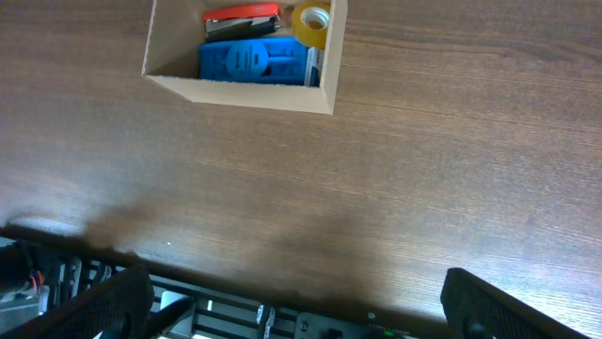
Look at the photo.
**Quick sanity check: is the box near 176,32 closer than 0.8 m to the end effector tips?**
Yes

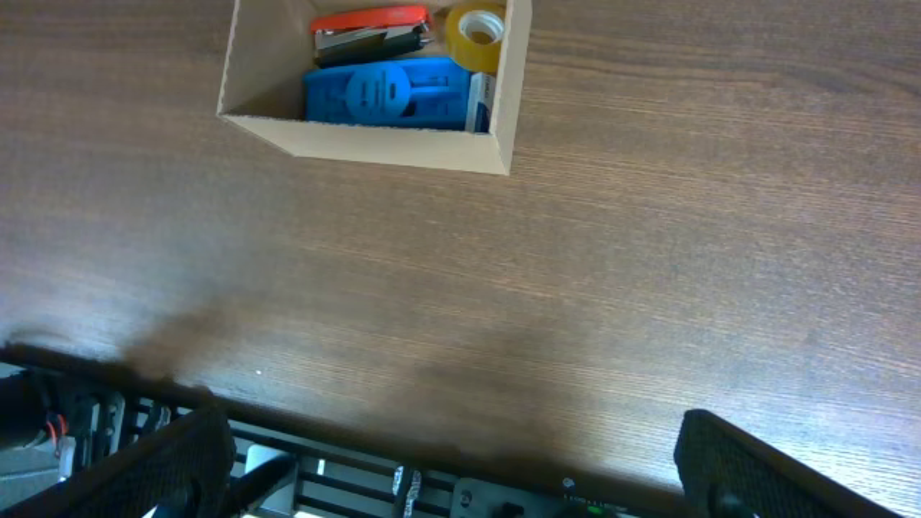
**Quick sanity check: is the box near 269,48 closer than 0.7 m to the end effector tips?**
Yes

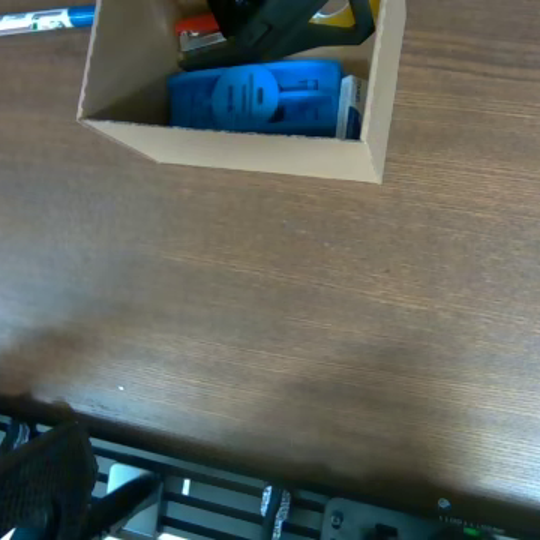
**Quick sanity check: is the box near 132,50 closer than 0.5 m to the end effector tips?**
Yes

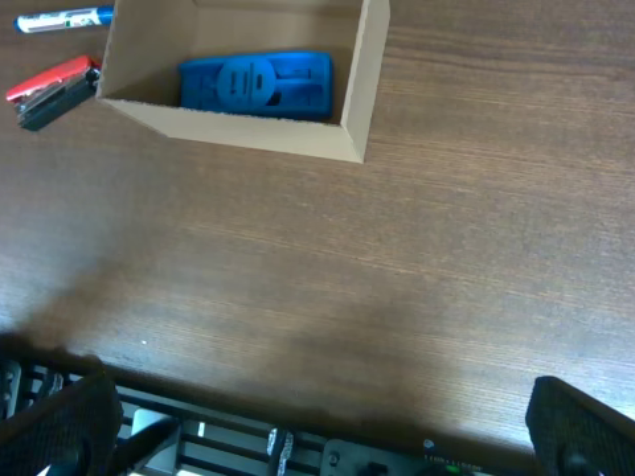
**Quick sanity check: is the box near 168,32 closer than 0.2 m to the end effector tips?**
No

